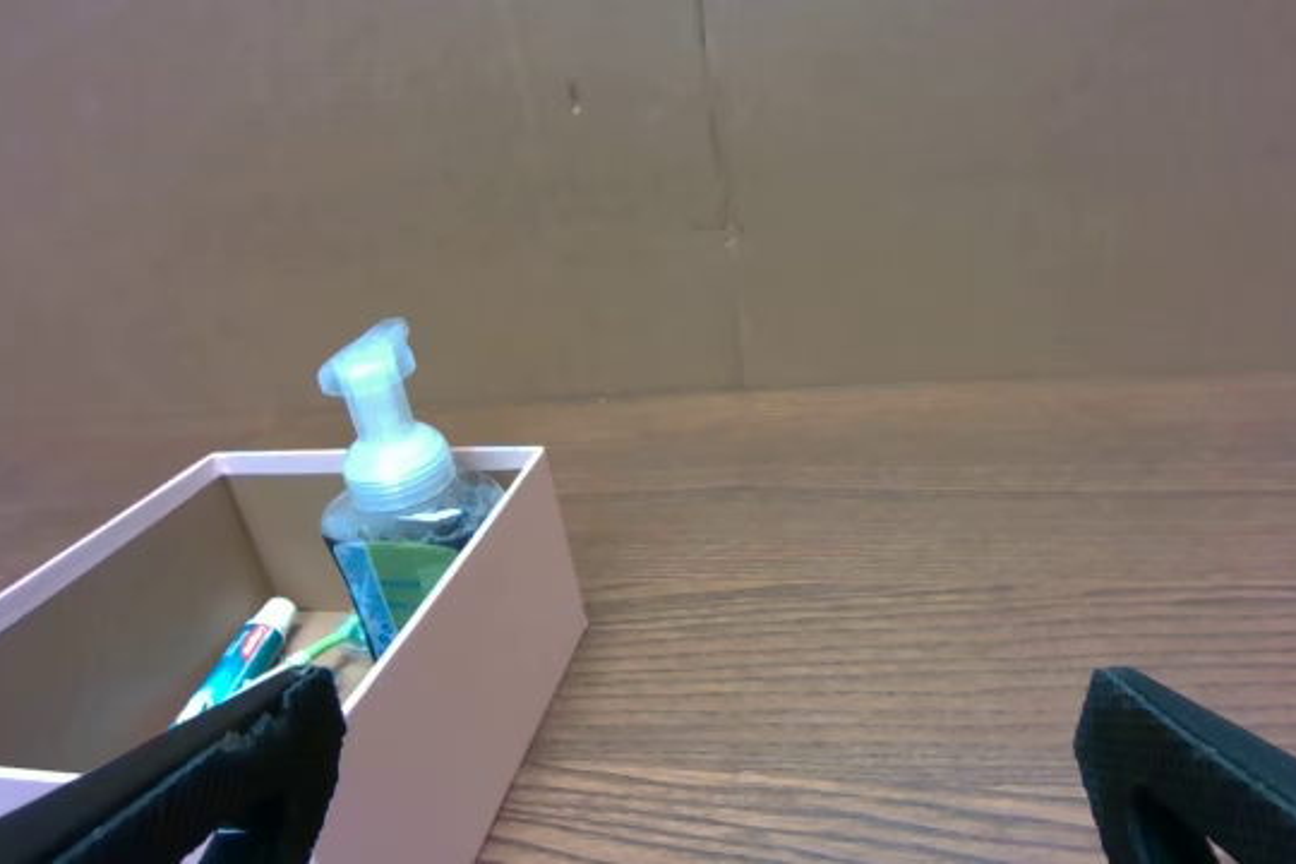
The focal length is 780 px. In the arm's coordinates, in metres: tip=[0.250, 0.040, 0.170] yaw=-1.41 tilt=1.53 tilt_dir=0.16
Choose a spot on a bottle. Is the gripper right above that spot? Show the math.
Bottle: pixel (397, 514)
Where the gripper would land: below the picture
Error right in the picture ≈ -0.134 m
Error up in the picture ≈ 0.194 m
Picture right, in the arm's axes = (cos(yaw), sin(yaw)) = (cos(-1.41), sin(-1.41)) = (0.160, -0.987)
Picture up, in the arm's axes = (-sin(yaw), cos(yaw)) = (0.987, 0.160)
Move = error right × picture right + error up × picture up = -0.134 × (0.160, -0.987) + 0.194 × (0.987, 0.160) = (0.170, 0.163) m
New position = tip + move = (0.250, 0.040) + (0.170, 0.163) = (0.420, 0.203) m
Length of the move = √(0.170² + 0.163²) = 0.236 m
Lined up (within 0.02 m)? 0.236 ≥ 0.02, so no
